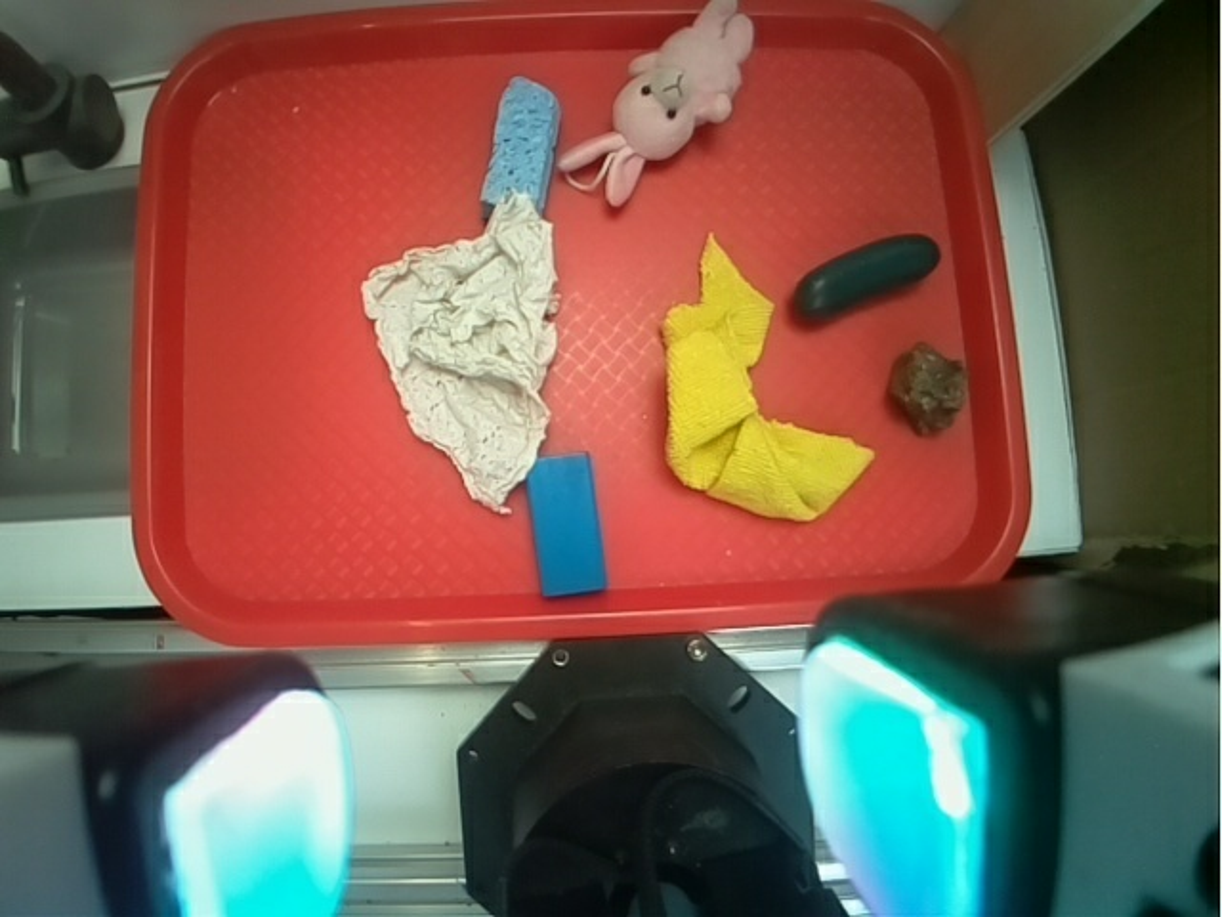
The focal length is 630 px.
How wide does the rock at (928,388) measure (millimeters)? about 34 mm
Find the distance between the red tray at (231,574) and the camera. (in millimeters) about 295 mm
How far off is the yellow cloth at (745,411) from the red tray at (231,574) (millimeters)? about 251 mm
